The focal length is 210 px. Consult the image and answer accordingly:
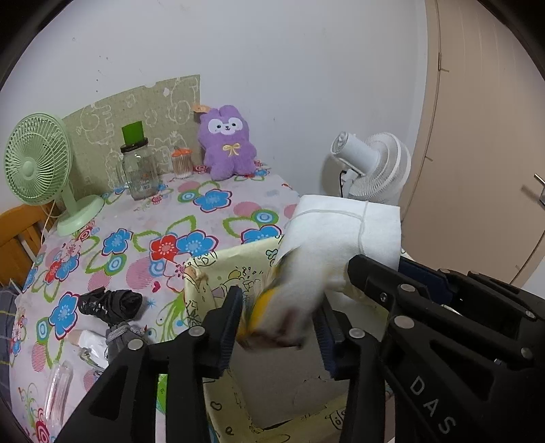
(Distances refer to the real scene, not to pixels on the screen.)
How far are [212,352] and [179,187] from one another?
485 millimetres

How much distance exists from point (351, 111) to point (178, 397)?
89.0 centimetres

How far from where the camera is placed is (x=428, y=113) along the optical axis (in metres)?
0.698

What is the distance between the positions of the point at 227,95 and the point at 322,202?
0.538 meters

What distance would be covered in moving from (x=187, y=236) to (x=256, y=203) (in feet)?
0.502

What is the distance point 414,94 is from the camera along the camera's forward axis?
0.692 metres

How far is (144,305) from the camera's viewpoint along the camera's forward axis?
22.9cm

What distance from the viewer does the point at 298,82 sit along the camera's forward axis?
21.14 inches

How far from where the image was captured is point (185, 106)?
0.460m

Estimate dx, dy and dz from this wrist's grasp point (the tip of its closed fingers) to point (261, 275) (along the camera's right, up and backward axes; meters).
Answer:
(-0.013, 0.000, -0.064)

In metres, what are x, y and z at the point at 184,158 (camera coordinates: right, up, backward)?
(-0.235, 0.206, -0.483)

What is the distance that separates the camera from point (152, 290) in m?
0.248

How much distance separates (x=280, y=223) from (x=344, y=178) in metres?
0.414

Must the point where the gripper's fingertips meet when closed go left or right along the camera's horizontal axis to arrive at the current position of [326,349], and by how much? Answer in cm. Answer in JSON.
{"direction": "right", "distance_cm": 2.1}

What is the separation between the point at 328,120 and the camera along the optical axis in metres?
0.666

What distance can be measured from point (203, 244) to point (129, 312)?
0.160 metres

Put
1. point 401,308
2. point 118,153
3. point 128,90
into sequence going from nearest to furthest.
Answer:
point 401,308 → point 128,90 → point 118,153

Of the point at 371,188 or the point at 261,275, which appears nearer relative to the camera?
the point at 261,275

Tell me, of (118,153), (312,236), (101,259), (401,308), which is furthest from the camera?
(118,153)

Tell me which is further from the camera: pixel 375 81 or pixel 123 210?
pixel 375 81

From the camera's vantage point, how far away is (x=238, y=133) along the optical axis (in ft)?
1.572

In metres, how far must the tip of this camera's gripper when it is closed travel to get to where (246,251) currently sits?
0.056

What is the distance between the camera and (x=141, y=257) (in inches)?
11.51

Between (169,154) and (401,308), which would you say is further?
(169,154)

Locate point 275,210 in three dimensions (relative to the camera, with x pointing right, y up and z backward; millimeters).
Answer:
(2, 53, -397)

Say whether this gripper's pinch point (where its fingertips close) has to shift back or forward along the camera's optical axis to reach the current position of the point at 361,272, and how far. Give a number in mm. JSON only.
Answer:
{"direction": "back", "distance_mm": 25}

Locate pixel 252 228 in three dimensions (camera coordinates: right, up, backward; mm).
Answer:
(-37, 17, -354)
